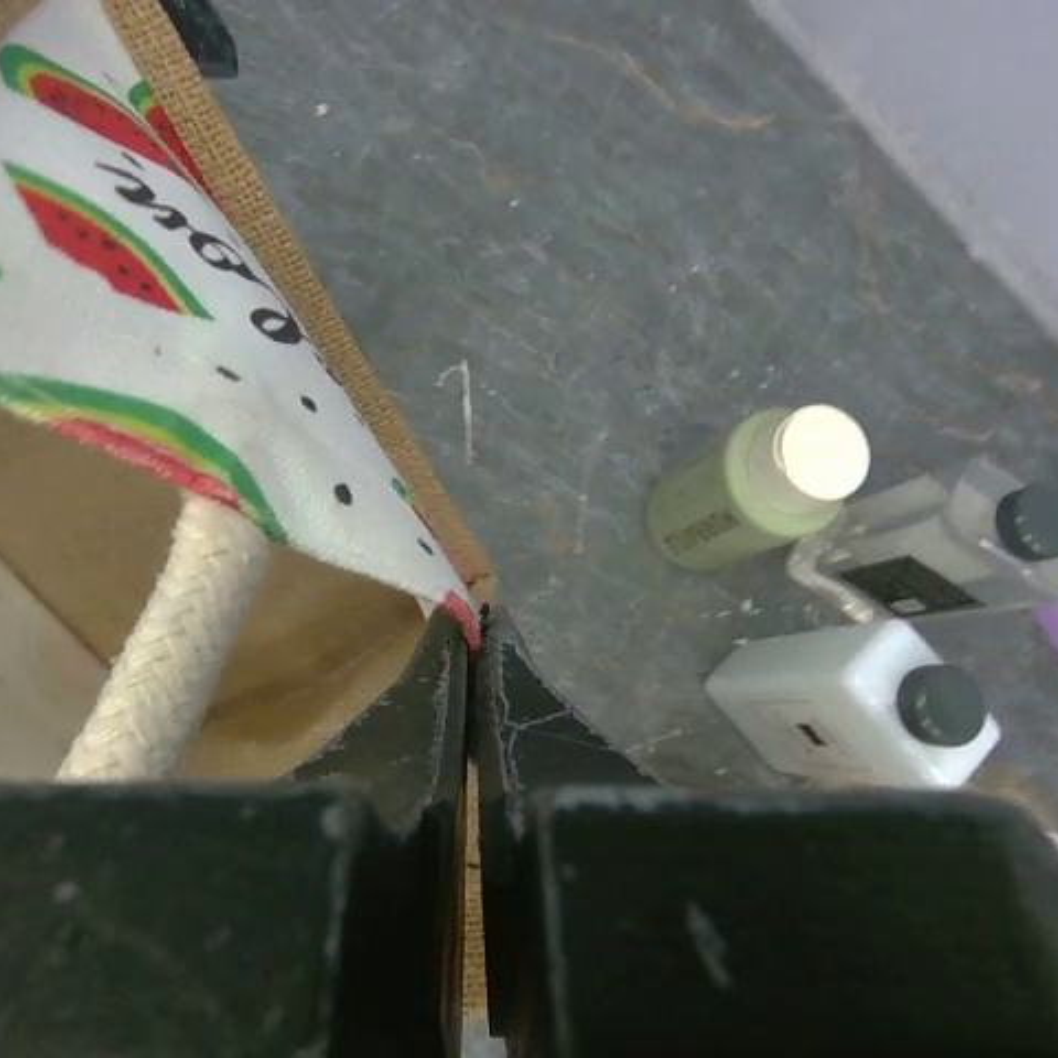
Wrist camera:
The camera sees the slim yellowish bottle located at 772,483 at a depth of 42 centimeters.
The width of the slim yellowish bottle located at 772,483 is 6 centimeters.
